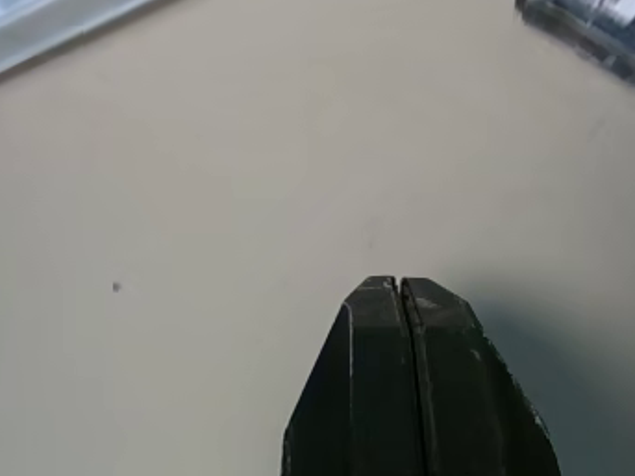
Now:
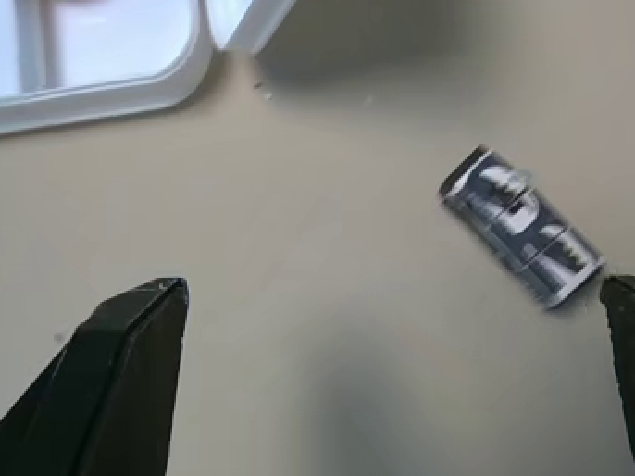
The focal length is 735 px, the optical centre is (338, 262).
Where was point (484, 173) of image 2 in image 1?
out of view
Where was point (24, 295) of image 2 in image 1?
[62, 245]
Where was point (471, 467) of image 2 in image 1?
[629, 330]
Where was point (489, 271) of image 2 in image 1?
[600, 84]
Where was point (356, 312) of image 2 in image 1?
[444, 174]
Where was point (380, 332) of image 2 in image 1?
[479, 191]
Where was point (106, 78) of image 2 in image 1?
out of view
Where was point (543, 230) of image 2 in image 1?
out of view
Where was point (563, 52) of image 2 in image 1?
out of view
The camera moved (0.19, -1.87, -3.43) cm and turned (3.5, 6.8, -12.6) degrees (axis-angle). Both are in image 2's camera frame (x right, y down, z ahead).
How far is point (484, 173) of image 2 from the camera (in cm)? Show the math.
In image 1: out of view, so can't triangulate
Depth by eye ≈ 18.5 cm
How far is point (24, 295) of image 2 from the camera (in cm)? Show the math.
In image 1: (62, 245)
Lens distortion: small
Corrected for the turn = (62, 245) rotated by (-3.5, -6.8, 12.6) degrees = (-35, 217)
Parallax in y = 217 − 295 = -78 px
Pixels from centre = 217 − 262 = -45 px
Depth = (focal length × move down − pixels from centre × move ahead) ÷ parallax = (735 × (-1.87) − (-45) × (-3.43)) ÷ (-78) = (-1374.45 − 154.35) ÷ (-78) = -1528.8 ÷ (-78) = 19.6 cm
